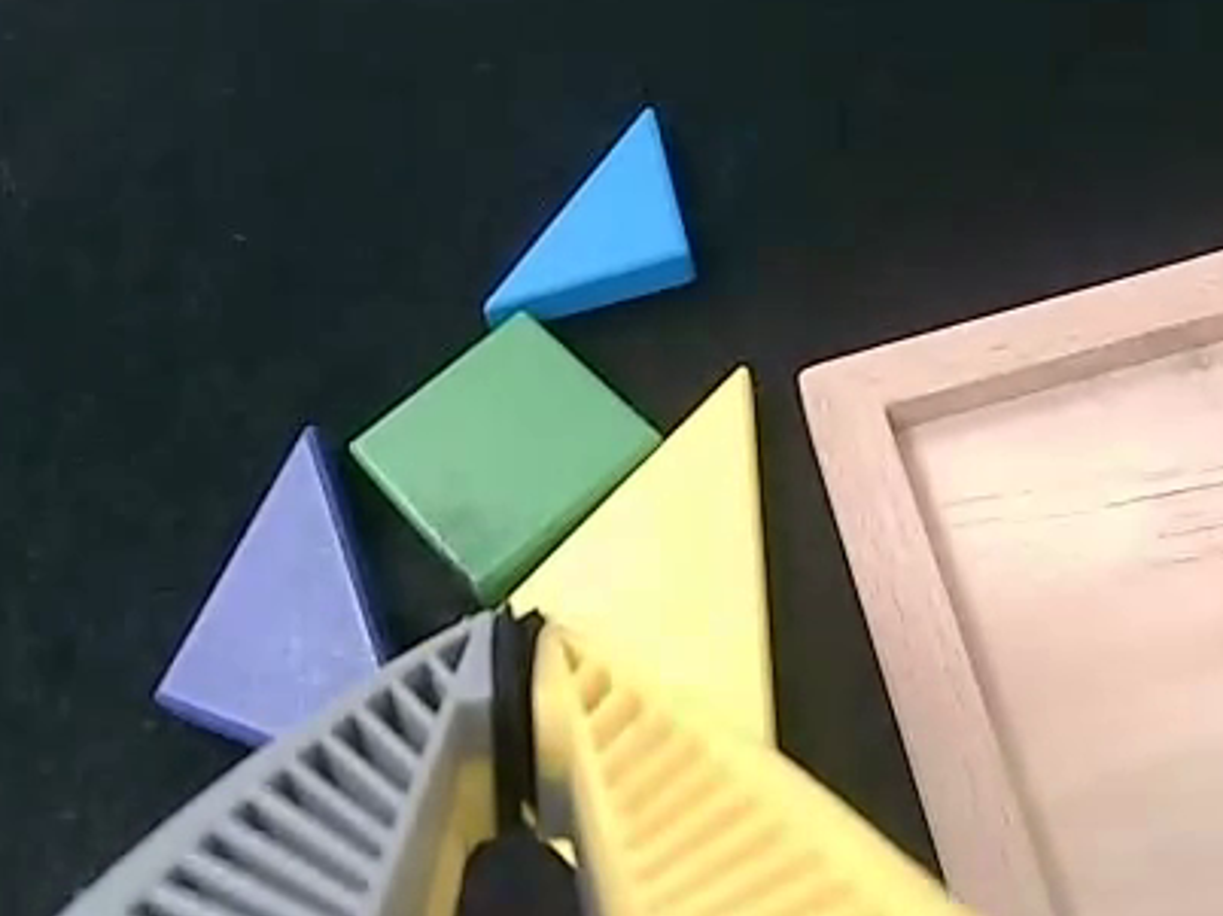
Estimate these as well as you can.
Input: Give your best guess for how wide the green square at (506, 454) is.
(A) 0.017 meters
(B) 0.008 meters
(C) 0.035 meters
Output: (C)
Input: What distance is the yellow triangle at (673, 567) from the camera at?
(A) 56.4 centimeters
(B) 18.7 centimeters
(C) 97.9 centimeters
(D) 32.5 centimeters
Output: (B)
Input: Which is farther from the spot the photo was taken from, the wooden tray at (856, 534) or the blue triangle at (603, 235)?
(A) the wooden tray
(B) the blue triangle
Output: (B)
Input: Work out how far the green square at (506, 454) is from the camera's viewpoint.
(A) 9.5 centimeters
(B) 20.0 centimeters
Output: (B)
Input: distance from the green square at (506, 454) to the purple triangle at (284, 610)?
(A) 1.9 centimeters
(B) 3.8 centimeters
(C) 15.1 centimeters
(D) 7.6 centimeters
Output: (B)
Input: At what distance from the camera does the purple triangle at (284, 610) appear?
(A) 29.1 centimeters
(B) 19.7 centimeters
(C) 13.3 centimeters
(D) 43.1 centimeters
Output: (B)
